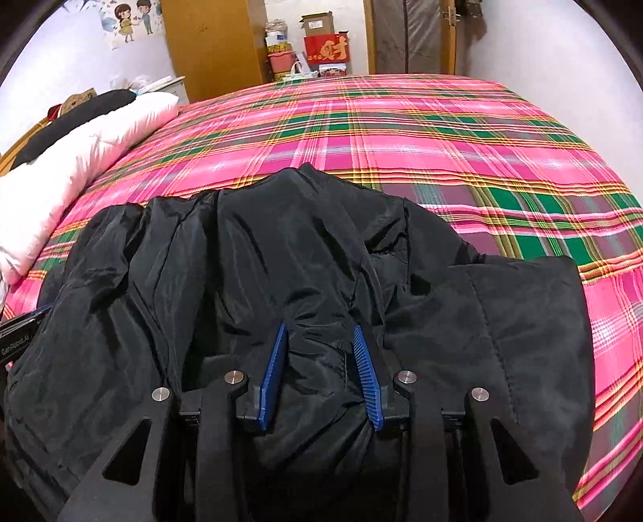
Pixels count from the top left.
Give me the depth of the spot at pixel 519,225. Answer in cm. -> The depth is 18.2 cm.
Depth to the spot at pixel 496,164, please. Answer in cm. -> The depth is 24.9 cm.
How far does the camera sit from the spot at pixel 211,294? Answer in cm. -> Close to 13.2 cm.
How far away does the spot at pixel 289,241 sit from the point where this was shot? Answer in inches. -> Estimated at 5.6 in.
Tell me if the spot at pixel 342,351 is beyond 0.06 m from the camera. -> Yes
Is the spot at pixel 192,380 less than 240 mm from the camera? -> Yes
